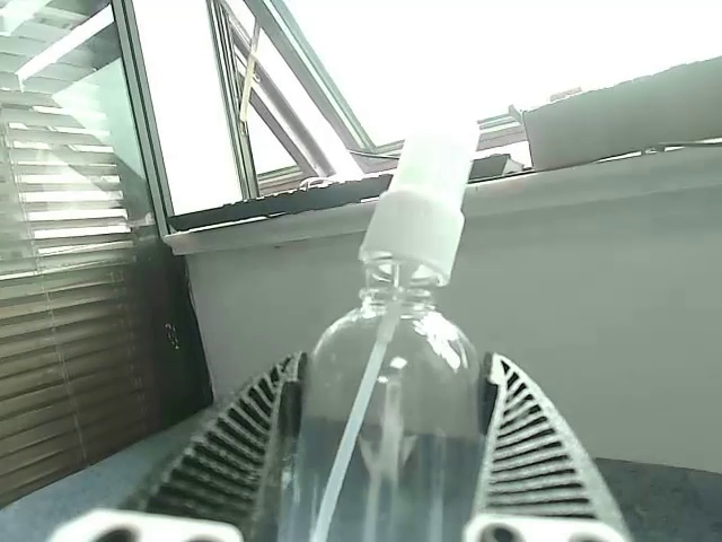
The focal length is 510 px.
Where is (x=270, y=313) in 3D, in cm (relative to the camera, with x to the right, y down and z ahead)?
(-14.1, 5.7, 69.4)

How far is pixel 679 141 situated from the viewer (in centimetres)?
37.1

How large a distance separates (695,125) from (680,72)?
39 millimetres

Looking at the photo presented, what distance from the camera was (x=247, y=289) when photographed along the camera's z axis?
27.86 inches

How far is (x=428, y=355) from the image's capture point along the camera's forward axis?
10.7cm

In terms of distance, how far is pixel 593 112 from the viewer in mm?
387

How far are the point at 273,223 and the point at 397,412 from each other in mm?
552

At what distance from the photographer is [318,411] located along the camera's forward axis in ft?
0.365

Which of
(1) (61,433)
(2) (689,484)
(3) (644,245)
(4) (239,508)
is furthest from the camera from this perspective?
(1) (61,433)

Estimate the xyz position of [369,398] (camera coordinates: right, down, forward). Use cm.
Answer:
(-0.1, 2.6, 10.5)

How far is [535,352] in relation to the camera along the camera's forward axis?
0.490m

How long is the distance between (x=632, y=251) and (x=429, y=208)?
36.0 cm

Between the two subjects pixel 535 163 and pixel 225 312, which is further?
pixel 225 312

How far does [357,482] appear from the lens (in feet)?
0.349

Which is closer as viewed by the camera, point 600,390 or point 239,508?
point 239,508

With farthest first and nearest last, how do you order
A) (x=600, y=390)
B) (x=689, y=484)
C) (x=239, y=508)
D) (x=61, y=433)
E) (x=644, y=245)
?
1. (x=61, y=433)
2. (x=600, y=390)
3. (x=644, y=245)
4. (x=689, y=484)
5. (x=239, y=508)

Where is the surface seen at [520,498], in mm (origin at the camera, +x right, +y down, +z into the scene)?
(24, 37, 84)

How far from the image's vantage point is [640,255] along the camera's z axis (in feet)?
1.356

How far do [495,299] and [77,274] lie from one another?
1.713 ft

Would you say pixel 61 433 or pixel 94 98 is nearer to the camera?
pixel 61 433

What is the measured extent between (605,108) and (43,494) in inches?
25.01

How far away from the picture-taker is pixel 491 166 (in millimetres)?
460

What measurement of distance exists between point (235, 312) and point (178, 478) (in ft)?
2.222
